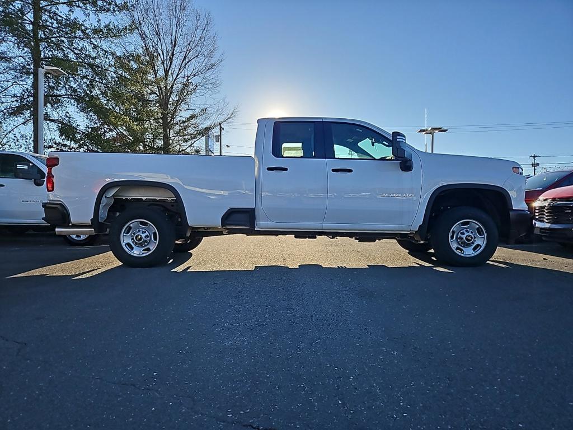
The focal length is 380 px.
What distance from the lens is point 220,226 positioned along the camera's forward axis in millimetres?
5508

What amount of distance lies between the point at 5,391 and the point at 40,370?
0.85 ft

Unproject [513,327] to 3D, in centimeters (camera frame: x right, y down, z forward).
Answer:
(197, 97, 332)

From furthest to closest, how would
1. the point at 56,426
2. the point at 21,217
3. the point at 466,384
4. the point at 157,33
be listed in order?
1. the point at 157,33
2. the point at 21,217
3. the point at 466,384
4. the point at 56,426

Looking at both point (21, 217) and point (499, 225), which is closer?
point (499, 225)

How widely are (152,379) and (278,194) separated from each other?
3.40 meters

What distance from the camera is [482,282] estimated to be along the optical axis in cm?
482

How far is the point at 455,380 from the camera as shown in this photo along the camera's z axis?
7.98ft

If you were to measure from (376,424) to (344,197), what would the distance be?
375 centimetres

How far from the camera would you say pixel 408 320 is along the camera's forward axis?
11.4 feet

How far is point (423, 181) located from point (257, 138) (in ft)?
8.20

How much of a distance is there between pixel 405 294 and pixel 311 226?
1799mm

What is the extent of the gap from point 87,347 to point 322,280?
9.26ft

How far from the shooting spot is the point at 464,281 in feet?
16.0

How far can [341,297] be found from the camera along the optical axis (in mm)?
4203

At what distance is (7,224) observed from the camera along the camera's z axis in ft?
26.8

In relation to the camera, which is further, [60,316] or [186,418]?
[60,316]

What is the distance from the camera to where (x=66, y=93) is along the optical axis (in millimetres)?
14398

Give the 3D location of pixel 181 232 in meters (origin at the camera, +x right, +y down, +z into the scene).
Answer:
(-1.59, 0.27, 5.80)

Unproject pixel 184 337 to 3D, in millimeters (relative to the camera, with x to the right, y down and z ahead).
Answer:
(-816, 987, 3084)

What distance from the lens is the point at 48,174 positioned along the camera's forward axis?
5.43 metres

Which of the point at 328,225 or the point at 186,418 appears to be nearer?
the point at 186,418

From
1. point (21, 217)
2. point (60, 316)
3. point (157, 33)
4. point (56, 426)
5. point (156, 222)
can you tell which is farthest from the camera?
point (157, 33)
